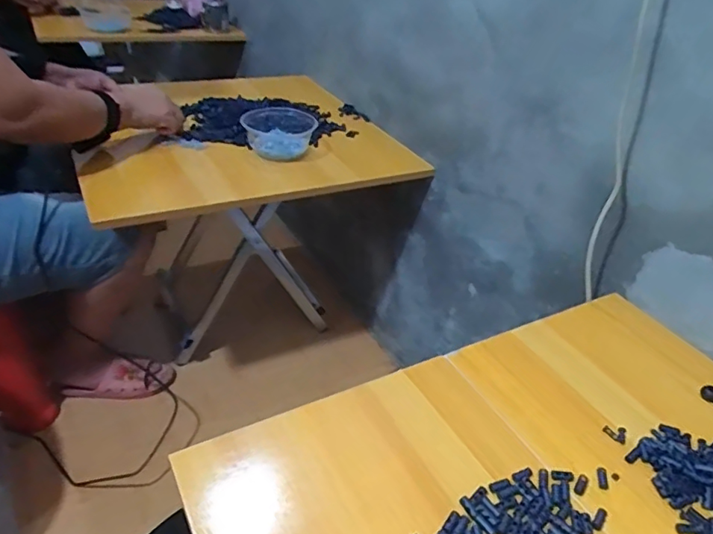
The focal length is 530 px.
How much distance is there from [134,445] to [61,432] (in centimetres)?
14.3

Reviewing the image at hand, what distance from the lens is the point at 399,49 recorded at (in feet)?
3.65

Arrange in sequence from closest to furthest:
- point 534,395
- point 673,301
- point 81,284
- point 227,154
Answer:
point 534,395 < point 673,301 < point 81,284 < point 227,154

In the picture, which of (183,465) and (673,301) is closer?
(183,465)

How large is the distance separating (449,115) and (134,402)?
86.0cm

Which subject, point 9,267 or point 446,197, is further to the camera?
point 446,197

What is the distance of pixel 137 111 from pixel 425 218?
1.845 ft

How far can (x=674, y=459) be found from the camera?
0.49 metres

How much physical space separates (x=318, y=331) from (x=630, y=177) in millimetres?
943

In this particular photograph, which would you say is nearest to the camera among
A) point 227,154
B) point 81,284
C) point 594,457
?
point 594,457

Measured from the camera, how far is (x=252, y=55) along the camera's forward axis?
6.771ft

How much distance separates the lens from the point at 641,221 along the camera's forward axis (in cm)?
67.2

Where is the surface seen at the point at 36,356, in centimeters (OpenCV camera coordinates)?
(-62.4, 17.4, 103.5)

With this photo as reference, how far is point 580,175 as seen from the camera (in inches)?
30.14

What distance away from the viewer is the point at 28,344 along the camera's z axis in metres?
1.02

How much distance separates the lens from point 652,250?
0.67m

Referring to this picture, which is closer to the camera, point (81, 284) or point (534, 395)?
point (534, 395)

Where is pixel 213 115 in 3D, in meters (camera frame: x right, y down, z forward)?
(-0.288, -0.305, 1.066)

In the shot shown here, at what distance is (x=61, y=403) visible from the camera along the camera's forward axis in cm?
106.8

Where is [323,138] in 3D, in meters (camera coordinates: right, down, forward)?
(-0.066, -0.261, 1.073)

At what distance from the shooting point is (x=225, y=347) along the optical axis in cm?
134.5

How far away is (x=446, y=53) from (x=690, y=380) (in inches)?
25.93

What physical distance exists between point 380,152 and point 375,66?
10.64 inches
